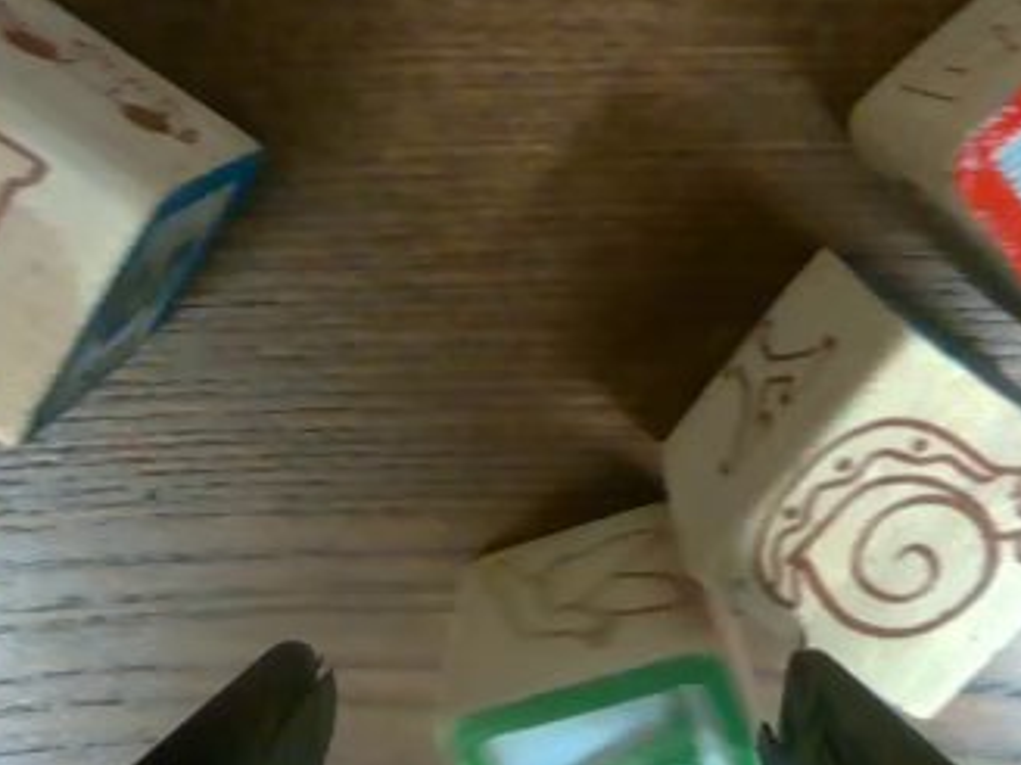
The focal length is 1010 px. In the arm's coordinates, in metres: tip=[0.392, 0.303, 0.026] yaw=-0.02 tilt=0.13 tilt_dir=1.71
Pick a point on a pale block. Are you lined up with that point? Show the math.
Pale block: at (898, 514)
Spot straight below the gripper: (544, 664)
Gap right in the image: about 0.032 m
Gap up in the image: about 0.019 m
Image right, in the arm's axes = (cos(yaw), sin(yaw)) = (cos(-0.02), sin(-0.02)) = (1.000, -0.020)
Image up, in the arm's axes = (-sin(yaw), cos(yaw)) = (0.020, 1.000)
Move = gap right * image right + gap up * image up = 0.032 * (1.000, -0.020) + 0.019 * (0.020, 1.000) = (0.032, 0.018) m
Target = tip + move = (0.392, 0.303) + (0.032, 0.018) = (0.424, 0.321) m
Distance to move = sqrt(0.032^2 + 0.018^2) = 0.037 m
Lined up (within 0.02 m)? 0.037 >= 0.02, so no
